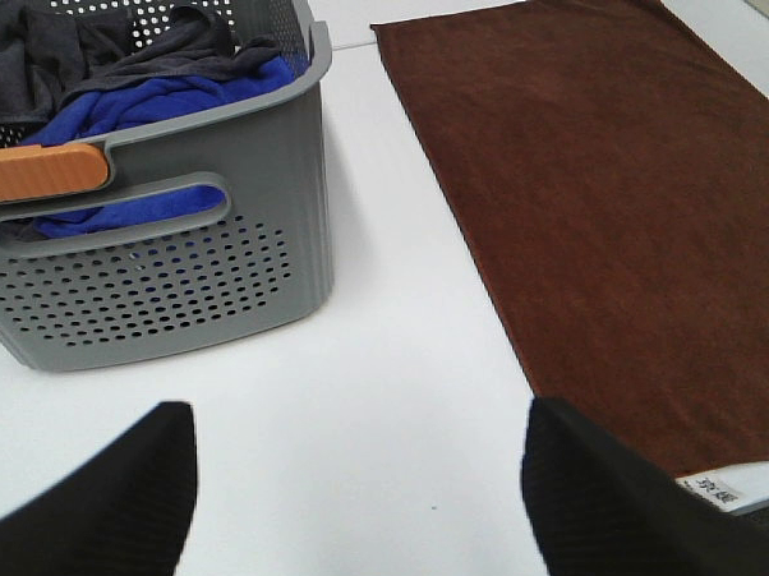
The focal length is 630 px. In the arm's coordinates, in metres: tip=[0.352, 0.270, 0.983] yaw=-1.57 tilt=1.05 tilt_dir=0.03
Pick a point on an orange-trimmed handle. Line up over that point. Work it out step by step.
Orange-trimmed handle: at (28, 171)
Going straight down, the gripper lands: below the picture
Offset right in the picture ~ -0.152 m
Offset up in the picture ~ 0.172 m
Picture right, in the arm's axes = (cos(yaw), sin(yaw)) = (cos(-1.57), sin(-1.57)) = (0.001, -1.000)
Picture up, in the arm's axes = (-sin(yaw), cos(yaw)) = (1.000, 0.001)
Move = offset right * picture right + offset up * picture up = -0.152 * (0.001, -1.000) + 0.172 * (1.000, 0.001) = (0.172, 0.152) m
Goal = tip + move = (0.352, 0.270) + (0.172, 0.152) = (0.524, 0.422) m
Distance to move = sqrt(0.172**2 + 0.152**2) = 0.230 m
Already lined up (within 0.02 m)? 0.230 >= 0.02, so no
